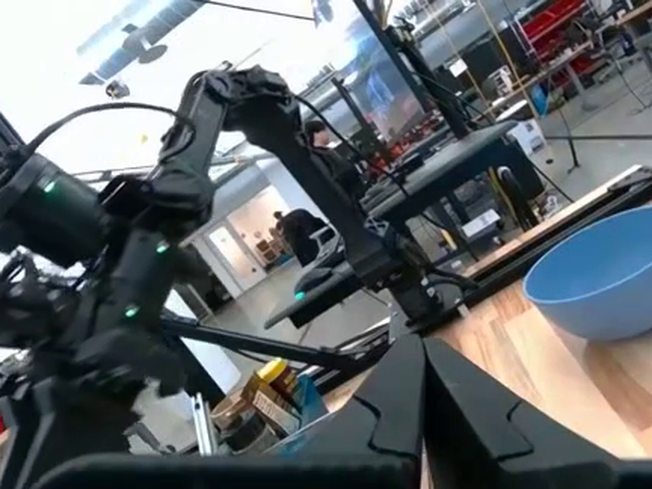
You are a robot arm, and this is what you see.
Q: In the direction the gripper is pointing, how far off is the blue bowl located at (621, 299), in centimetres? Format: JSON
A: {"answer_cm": 25.0}
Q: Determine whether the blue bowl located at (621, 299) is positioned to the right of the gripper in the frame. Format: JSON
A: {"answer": true}
